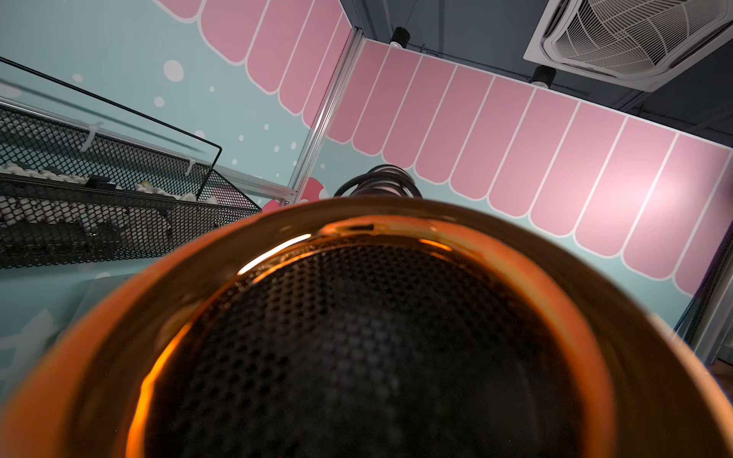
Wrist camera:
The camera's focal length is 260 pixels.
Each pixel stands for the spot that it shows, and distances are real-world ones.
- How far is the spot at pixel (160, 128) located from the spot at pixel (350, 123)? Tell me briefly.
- Best guess: 476 mm.
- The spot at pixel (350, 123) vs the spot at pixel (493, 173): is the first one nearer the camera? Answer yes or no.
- No
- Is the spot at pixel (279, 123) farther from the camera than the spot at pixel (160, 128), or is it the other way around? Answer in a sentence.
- My answer is the spot at pixel (279, 123).
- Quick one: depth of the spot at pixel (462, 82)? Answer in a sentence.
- I'd estimate 696 mm.
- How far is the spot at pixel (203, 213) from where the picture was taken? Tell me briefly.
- Roughly 358 mm from the viewpoint.
